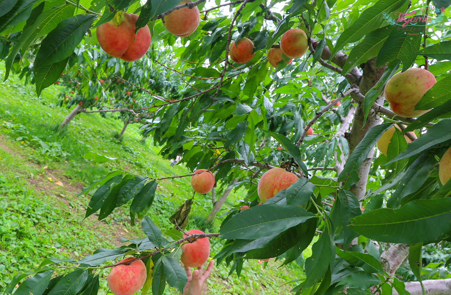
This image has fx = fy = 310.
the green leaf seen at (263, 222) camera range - 44 centimetres
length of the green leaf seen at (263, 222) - 13 centimetres
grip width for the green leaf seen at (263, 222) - 4 centimetres
